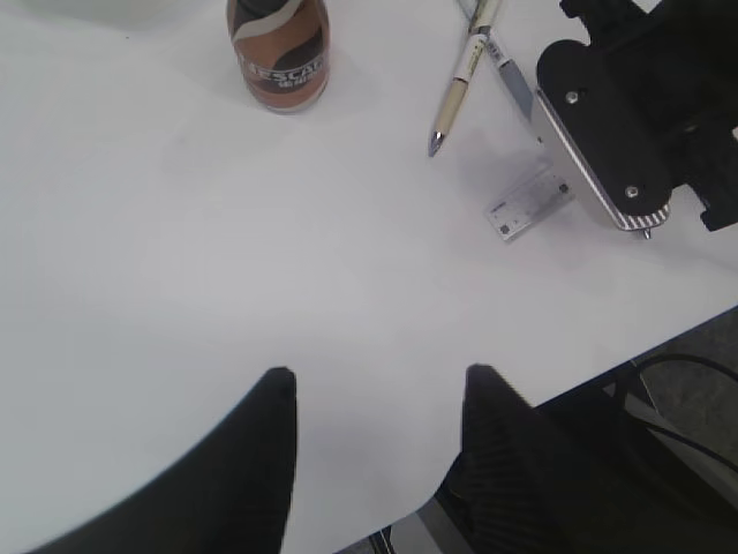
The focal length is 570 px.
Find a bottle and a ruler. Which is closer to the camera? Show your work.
Bottle: at (278, 52), depth ≈ 31.2 cm
Ruler: at (531, 202), depth ≈ 40.0 cm
Compare the depths: 31.2 < 40.0
Answer: bottle
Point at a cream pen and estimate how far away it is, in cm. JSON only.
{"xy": [461, 81], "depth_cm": 39.2}
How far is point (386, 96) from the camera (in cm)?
40.2
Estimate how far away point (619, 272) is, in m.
0.400
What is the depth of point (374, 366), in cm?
38.1
